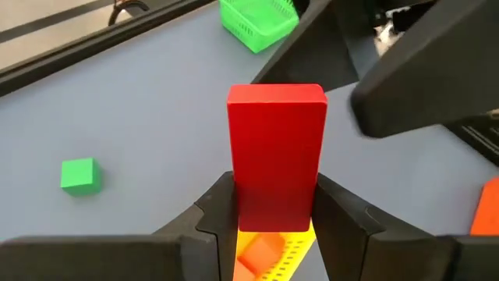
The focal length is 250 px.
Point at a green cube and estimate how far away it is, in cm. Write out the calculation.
Position in the image: (79, 175)
Edges: (77, 159), (82, 195)
Size in the image = √((82 - 77)² + (195 - 159)²) = 36 px
Actual size ≈ 4.0 cm
Distance = focal length · actual size / size in the image = 250 · 4.0 / 36 = 27.8 cm
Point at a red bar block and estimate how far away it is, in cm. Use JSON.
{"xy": [277, 133], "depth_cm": 8.1}
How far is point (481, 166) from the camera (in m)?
0.47
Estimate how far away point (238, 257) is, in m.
0.28
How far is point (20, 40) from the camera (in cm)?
128.2
